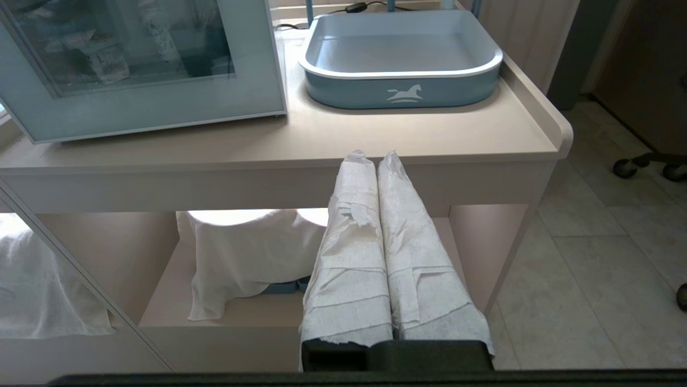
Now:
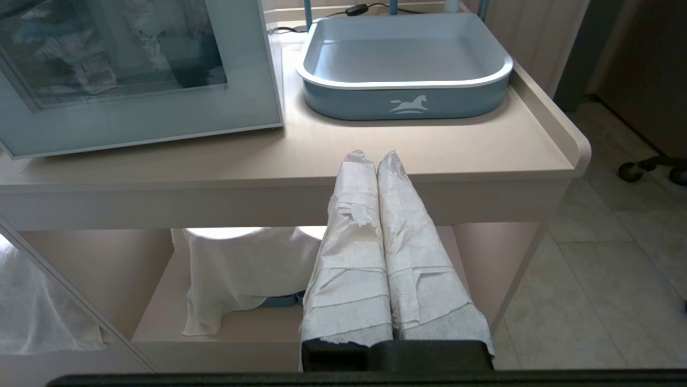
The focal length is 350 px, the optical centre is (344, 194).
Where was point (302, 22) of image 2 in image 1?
[304, 20]
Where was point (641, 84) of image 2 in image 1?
[635, 83]
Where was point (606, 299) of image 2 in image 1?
[599, 291]
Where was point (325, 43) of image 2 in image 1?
[326, 39]
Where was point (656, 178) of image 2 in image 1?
[650, 175]
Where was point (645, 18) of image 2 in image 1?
[639, 18]
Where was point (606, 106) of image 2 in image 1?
[601, 104]
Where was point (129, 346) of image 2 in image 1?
[136, 331]
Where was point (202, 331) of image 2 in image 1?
[206, 316]
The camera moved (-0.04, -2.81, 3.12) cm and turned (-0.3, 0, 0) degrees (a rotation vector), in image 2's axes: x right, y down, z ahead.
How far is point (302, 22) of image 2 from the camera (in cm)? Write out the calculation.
Same point in image 1: (304, 20)
Lens distortion: small
With the camera's turn undone = (304, 20) rotated by (0.3, 0, 0) degrees = (304, 18)
Parallax in y = 18 - 22 = -4 px, too small to triangulate
Depth: about 89.7 cm
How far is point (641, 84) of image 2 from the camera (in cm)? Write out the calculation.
Same point in image 1: (635, 83)
Lens distortion: small
With the camera's turn undone = (635, 83) rotated by (0.3, 0, 0) degrees = (635, 81)
Parallax in x = 635 - 641 = -6 px, too small to triangulate
Depth: about 191.6 cm
